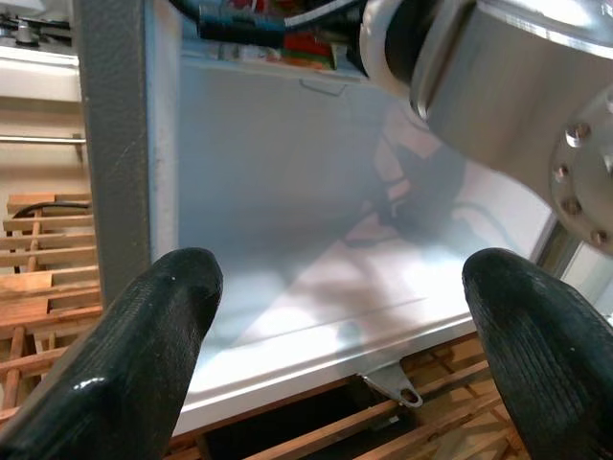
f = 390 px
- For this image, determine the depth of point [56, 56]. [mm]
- The depth of point [56, 56] is 514 millimetres.
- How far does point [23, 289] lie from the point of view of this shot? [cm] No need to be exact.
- From where the picture was taken, point [23, 289] is about 34 centimetres away.
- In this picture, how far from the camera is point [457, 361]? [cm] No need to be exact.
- Relative to the camera, point [457, 361] sits at a depth of 36 centimetres.
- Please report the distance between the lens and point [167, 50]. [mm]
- Along the camera's viewing axis, point [167, 50] is 152 millimetres out.
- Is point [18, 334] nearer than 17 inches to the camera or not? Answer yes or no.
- Yes.
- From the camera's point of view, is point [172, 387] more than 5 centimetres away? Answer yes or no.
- Yes.
